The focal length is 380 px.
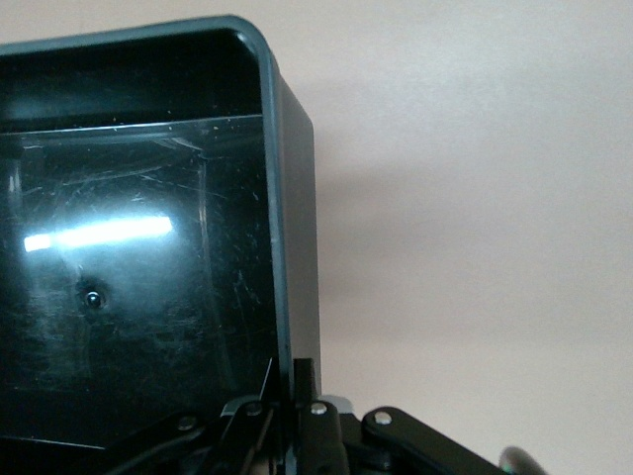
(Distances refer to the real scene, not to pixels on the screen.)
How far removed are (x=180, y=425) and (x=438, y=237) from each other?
32.9 cm

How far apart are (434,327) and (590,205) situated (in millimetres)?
192

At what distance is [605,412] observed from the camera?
41.0cm

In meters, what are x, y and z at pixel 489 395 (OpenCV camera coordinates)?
(0.190, 0.175, 0.425)

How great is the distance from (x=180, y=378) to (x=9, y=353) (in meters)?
0.14

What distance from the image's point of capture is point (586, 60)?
33.1 centimetres

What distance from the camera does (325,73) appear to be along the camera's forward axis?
365 millimetres

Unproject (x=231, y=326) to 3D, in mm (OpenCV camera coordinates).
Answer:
(-59, 59, 260)

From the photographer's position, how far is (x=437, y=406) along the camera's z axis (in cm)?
43.8

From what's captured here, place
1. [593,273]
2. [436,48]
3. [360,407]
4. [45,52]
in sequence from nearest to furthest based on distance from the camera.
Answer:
[45,52] → [436,48] → [593,273] → [360,407]

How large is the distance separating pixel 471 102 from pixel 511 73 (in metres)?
0.04

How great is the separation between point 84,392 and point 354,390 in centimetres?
27.7

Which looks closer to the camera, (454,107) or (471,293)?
(454,107)

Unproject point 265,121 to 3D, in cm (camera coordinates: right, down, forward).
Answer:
(-1.6, -3.6, 11.6)

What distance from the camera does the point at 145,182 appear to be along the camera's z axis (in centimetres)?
24.2

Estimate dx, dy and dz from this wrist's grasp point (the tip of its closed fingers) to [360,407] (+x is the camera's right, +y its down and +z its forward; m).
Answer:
(0.060, 0.140, 0.289)

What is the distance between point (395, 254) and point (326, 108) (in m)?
0.16

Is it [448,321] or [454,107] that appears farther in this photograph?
[448,321]

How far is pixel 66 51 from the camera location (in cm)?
12.0

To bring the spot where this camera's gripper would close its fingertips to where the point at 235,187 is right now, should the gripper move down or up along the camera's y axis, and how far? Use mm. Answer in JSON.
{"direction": "up", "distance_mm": 91}

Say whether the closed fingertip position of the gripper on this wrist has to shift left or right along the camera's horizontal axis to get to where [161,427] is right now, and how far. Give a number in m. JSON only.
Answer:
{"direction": "left", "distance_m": 0.034}

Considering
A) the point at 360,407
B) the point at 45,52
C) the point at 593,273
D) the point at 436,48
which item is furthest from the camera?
the point at 360,407

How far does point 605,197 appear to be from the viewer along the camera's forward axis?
0.36 m

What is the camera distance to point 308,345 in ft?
0.57

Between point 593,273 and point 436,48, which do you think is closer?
point 436,48

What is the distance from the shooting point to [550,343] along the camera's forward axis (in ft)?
1.31

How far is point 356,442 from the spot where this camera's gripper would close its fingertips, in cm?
6.0
